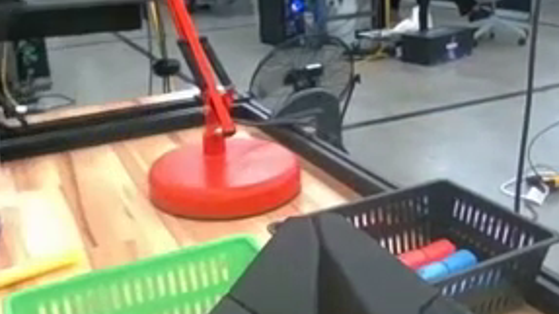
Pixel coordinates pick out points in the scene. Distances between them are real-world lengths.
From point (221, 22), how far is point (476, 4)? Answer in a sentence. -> They're about 209 cm apart.
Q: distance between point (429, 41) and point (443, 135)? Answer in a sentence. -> It comes to 163 cm.
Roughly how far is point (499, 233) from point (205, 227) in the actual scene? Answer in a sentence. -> That's roughly 24 cm.
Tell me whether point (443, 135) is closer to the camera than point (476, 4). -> yes
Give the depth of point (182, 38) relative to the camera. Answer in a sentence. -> I'd say 62 cm.
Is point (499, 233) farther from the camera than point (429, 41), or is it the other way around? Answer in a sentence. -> Point (429, 41) is the farther one.
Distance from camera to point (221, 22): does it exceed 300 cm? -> yes
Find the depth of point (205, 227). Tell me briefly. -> Looks like 56 cm.
